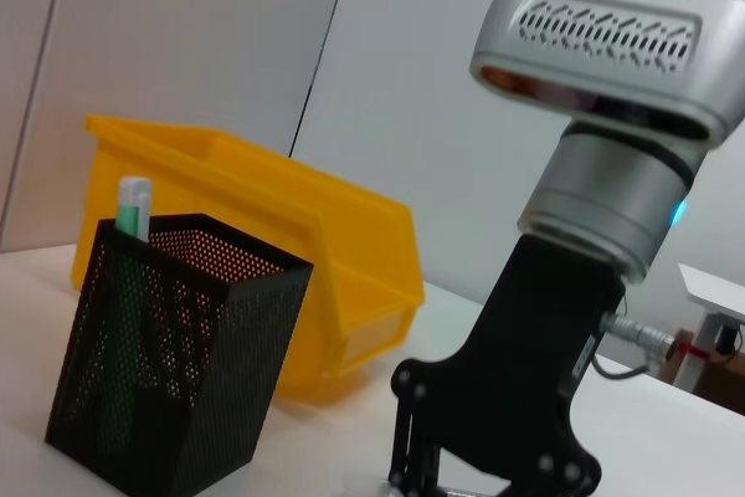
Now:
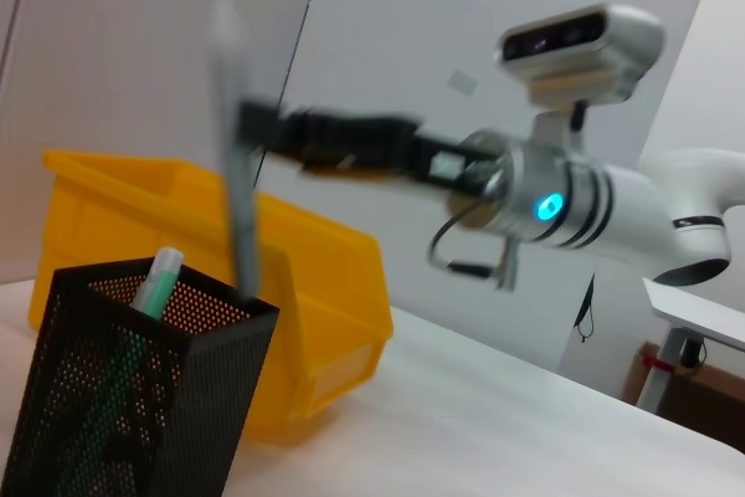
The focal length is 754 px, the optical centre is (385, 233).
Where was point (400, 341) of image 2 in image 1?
[431, 311]
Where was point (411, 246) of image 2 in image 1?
[443, 221]
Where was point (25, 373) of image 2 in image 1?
[69, 328]
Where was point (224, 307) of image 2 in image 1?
[259, 263]
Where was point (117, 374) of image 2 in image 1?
[158, 319]
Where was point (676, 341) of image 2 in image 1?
[711, 327]
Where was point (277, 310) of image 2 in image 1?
[310, 265]
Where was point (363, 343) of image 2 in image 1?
[394, 307]
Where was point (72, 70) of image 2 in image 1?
[114, 38]
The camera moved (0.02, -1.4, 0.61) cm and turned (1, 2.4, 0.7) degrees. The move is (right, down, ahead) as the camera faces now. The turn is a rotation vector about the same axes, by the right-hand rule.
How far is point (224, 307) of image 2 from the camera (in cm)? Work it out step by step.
In image 1: (259, 263)
Lens distortion: small
Without the rotation = (259, 263) rotated by (-1, -2.4, -0.7) degrees = (227, 278)
Shift in y = 278 − 307 = -29 px
Pixels from centre = 278 − 233 = 45 px
Depth = (focal length × move down − pixels from centre × move ahead) / shift = (754 × (-1.4) − 45 × 0.61) / (-29) = (-1055.6 − 27.45) / (-29) = -1083.05 / (-29) = 37.3 cm
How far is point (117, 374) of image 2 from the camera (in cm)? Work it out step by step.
In image 1: (158, 319)
Lens distortion: small
Without the rotation = (158, 319) rotated by (-1, -2.4, -0.7) degrees = (124, 337)
Shift in y = 337 − 374 = -37 px
Pixels from centre = 337 − 233 = 104 px
Depth = (focal length × move down − pixels from centre × move ahead) / shift = (754 × (-1.4) − 104 × 0.61) / (-37) = (-1055.6 − 63.44) / (-37) = -1119.04 / (-37) = 30.2 cm
